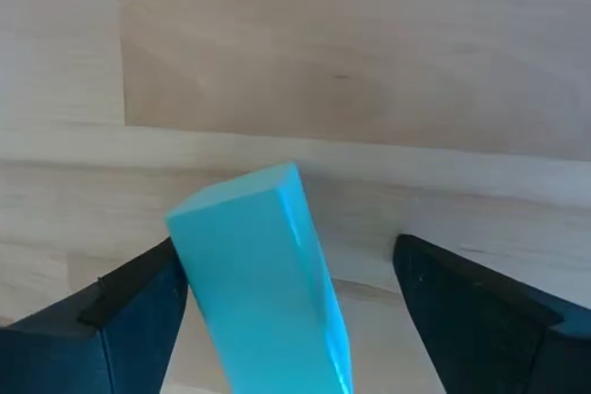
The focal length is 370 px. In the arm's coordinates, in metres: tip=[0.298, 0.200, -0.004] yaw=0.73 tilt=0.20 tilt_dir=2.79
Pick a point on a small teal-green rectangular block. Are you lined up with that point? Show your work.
Small teal-green rectangular block: at (258, 285)
Going straight down, the gripper lands at: (290, 255)
Offset right in the image ≈ -0.008 m
Offset up in the image ≈ 0.000 m
Image right, in the arm's axes = (cos(yaw), sin(yaw)) = (cos(0.73), sin(0.73)) = (0.745, 0.667)
Image up, in the arm's axes = (-sin(yaw), cos(yaw)) = (-0.667, 0.745)
Move = offset right × image right + offset up × image up = -0.008 × (0.745, 0.667) + 0.000 × (-0.667, 0.745) = (-0.006, -0.005) m
Goal = tip + move = (0.298, 0.200) + (-0.006, -0.005) = (0.292, 0.195) m
Length of the move = √((-0.006)² + (-0.005)²) = 0.008 m
Lined up (within 0.02 m)? 0.008 < 0.02, so yes
